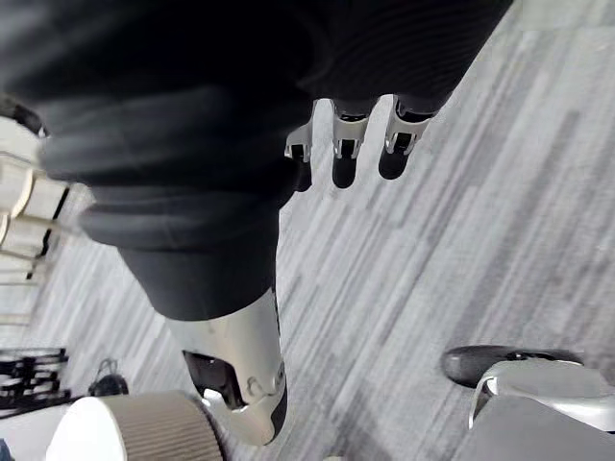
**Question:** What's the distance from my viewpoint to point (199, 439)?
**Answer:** 76.5 cm

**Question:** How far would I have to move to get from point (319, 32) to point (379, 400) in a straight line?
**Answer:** 66.1 cm

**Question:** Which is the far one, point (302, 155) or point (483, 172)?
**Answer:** point (483, 172)

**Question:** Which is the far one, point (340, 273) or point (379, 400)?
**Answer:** point (340, 273)

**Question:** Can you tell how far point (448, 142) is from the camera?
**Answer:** 65.3 cm

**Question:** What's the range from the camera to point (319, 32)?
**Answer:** 5.3 cm

